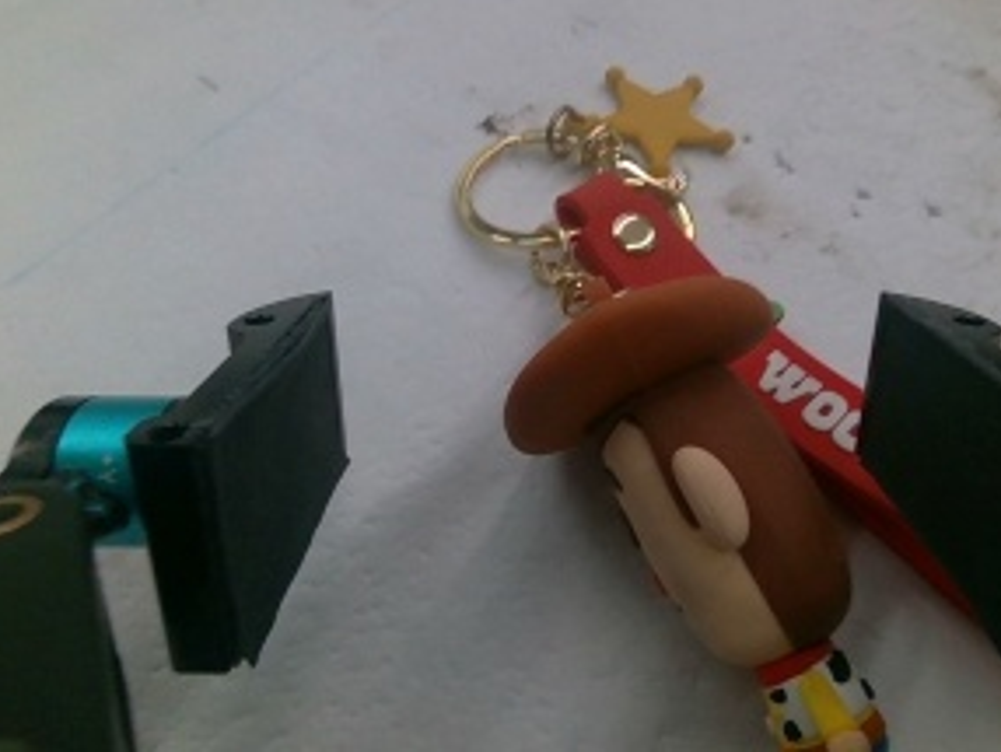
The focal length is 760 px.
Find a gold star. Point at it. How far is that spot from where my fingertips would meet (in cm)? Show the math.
Where the fingertips would meet: at (600, 383), depth ~ 11.4 cm
Gold star: at (666, 113), depth ~ 15.5 cm
Forward = object depth - fingertip depth = 15.5 - 11.4 = 4.1 cm
Right of the fingertips ~ 1.7 cm
Down from the fingertips ~ -5.2 cm
Total distance = sqrt(forward**2 + right**2 + down**2) = sqrt(4.1**2 + 1.7**2 + (-5.2)**2) = 6.8 cm
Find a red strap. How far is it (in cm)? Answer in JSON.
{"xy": [817, 393], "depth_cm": 11.6}
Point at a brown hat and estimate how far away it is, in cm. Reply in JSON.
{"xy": [638, 355], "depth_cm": 8.7}
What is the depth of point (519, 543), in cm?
10.6
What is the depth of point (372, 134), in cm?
14.6
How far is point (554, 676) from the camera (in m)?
0.097
